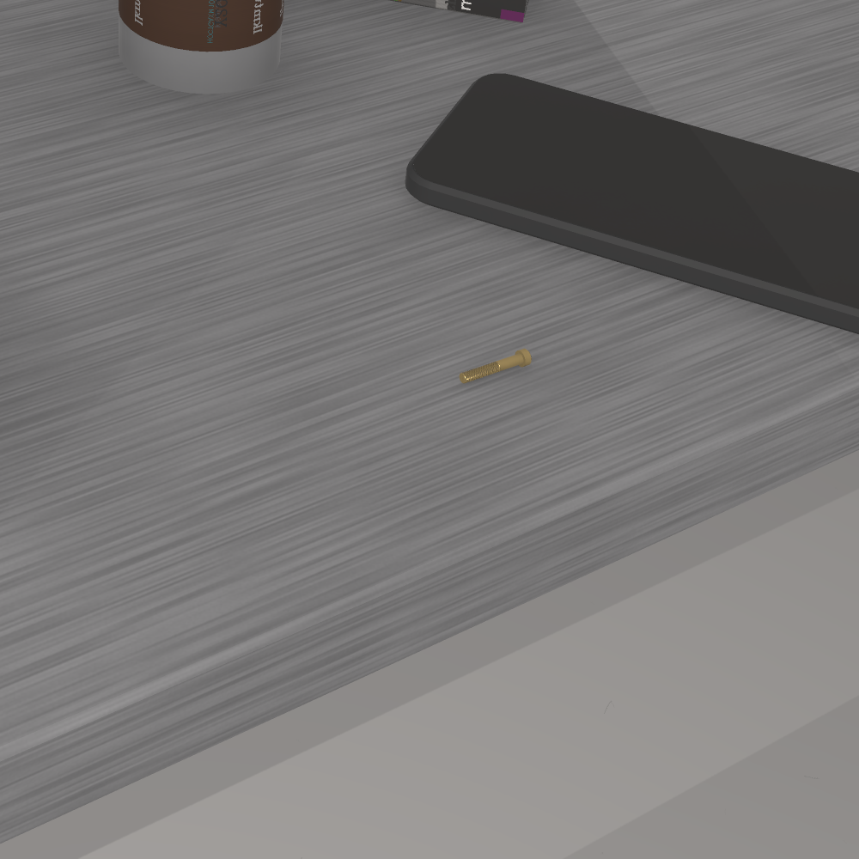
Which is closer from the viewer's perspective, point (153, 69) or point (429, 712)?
point (153, 69)

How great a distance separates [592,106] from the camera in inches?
24.64

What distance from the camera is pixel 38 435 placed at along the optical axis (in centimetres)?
48.5

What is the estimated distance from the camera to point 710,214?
58.3 cm

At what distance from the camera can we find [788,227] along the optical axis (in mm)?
582

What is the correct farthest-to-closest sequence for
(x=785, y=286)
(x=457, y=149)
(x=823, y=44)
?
(x=823, y=44), (x=457, y=149), (x=785, y=286)

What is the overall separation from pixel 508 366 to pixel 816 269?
4.08 inches

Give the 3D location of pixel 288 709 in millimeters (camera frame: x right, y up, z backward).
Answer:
(-33, -65, -460)

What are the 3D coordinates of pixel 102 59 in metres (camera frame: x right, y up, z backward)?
(-0.105, 0.119, -0.633)

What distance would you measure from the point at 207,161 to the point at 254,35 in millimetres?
51

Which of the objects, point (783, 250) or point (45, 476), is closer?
point (45, 476)

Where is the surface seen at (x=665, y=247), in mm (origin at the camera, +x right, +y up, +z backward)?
(68, 52, -566)

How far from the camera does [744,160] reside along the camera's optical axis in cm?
61.0

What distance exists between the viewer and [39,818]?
0.426 m

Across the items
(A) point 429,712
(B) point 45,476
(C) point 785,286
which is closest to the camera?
(B) point 45,476

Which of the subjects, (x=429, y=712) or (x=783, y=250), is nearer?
(x=783, y=250)

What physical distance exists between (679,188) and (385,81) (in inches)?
4.32

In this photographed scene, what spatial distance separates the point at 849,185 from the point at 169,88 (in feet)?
0.703

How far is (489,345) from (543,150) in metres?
0.093

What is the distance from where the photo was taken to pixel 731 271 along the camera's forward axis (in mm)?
561

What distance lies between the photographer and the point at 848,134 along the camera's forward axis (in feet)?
2.120

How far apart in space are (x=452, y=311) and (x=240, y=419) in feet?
0.254

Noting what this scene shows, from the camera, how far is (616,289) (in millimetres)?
562
